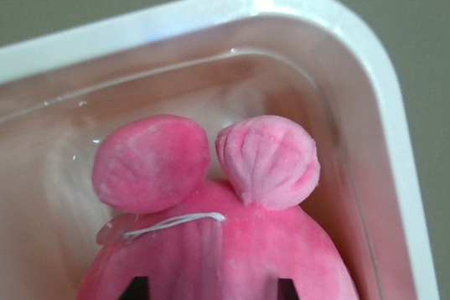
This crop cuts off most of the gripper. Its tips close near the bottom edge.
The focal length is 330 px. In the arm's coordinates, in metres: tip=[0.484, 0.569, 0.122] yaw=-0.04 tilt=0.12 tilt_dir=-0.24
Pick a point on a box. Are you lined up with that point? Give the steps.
Box: pixel (219, 58)
Spot straight below the gripper: (215, 294)
Error right in the picture ≈ 0.007 m
Error up in the picture ≈ 0.124 m
Picture right, in the arm's axes = (cos(yaw), sin(yaw)) = (cos(-0.04), sin(-0.04)) = (0.999, -0.040)
Picture up, in the arm's axes = (-sin(yaw), cos(yaw)) = (0.040, 0.999)
Move = error right × picture right + error up × picture up = 0.007 × (0.999, -0.040) + 0.124 × (0.040, 0.999) = (0.012, 0.124) m
Goal = tip + move = (0.484, 0.569) + (0.012, 0.124) = (0.496, 0.693) m
Length of the move = √(0.012² + 0.124²) = 0.125 m
Lined up (within 0.02 m)? 0.125 ≥ 0.02, so no
